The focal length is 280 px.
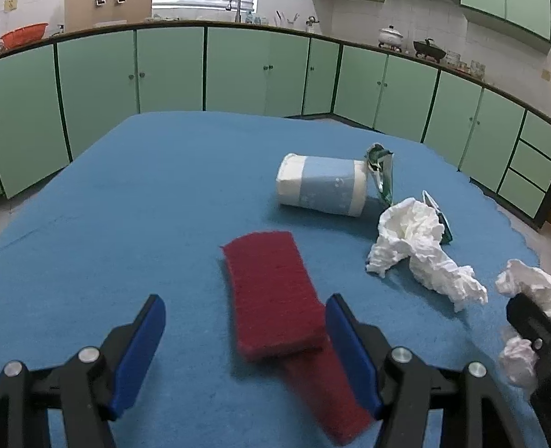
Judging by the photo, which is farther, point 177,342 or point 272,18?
point 272,18

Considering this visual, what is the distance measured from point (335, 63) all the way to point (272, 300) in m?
2.69

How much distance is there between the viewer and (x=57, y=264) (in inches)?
6.33

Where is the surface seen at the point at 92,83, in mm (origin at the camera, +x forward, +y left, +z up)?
(1105, 924, 744)

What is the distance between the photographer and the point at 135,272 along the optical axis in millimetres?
169

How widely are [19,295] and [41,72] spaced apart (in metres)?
1.41

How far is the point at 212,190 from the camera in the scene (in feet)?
0.86

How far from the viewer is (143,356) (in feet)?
0.27

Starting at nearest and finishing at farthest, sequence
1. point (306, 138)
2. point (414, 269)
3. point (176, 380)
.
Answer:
point (176, 380) < point (414, 269) < point (306, 138)

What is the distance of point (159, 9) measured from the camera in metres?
1.45

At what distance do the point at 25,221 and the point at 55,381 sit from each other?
230 millimetres

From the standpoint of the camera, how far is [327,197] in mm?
224

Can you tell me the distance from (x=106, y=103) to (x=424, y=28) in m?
2.77

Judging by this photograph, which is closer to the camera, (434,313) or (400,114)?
(434,313)

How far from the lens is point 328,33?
2667 millimetres

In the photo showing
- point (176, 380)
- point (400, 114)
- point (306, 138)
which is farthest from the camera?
point (400, 114)

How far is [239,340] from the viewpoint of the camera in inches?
4.78

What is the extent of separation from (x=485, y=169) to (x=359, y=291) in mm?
2207

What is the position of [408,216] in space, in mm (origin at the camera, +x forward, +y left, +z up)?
(204, -104, 6)

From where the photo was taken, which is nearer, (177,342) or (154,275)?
(177,342)

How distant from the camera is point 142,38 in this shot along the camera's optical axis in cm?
115.3

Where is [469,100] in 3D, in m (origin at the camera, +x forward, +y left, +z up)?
(1.582, -1.461, 0.906)

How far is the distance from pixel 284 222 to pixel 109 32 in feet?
4.94
